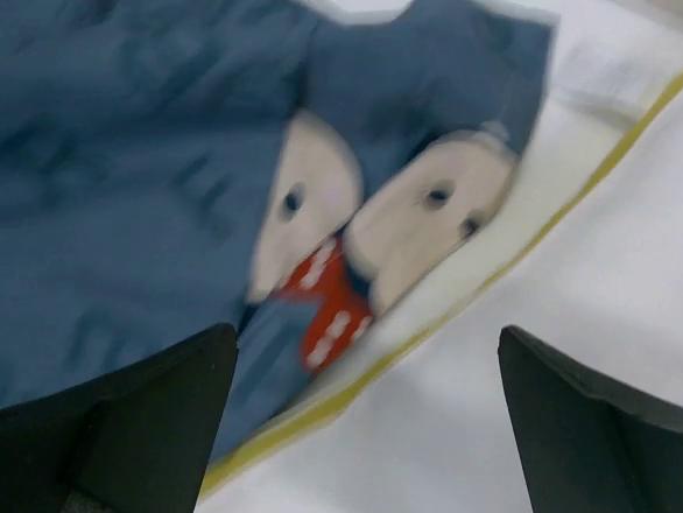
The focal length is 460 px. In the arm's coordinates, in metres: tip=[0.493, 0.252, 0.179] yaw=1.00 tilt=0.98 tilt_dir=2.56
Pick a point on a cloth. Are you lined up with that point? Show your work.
Cloth: at (156, 119)
Where the gripper would land if it went straight down: (373, 332)
Gap right in the picture: about -0.141 m
Gap up in the picture: about 0.138 m
Picture right, in the arm's axes = (cos(yaw), sin(yaw)) = (cos(1.00), sin(1.00)) = (0.540, 0.841)
Picture up, in the arm's axes = (-sin(yaw), cos(yaw)) = (-0.841, 0.540)
Move = gap right * picture right + gap up * picture up = -0.141 * (0.540, 0.841) + 0.138 * (-0.841, 0.540) = (-0.192, -0.044) m
New position = tip + move = (0.493, 0.252) + (-0.192, -0.044) = (0.301, 0.208) m
Length of the move = sqrt((-0.192)^2 + (-0.044)^2) = 0.197 m
Lined up (within 0.02 m)? 0.197 >= 0.02, so no
